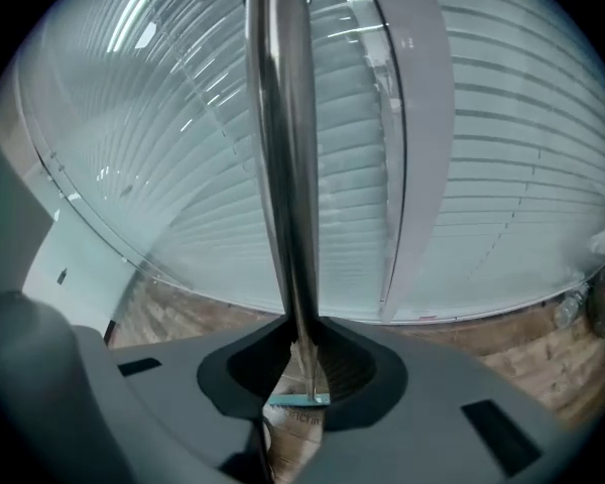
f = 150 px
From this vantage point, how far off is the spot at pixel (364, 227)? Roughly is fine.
About 0.21 m
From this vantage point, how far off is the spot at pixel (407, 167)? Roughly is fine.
About 0.13 m
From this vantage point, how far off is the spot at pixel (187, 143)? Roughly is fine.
About 0.17 m
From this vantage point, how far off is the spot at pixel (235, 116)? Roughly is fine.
About 0.14 m
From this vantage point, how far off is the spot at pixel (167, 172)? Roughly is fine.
About 0.21 m
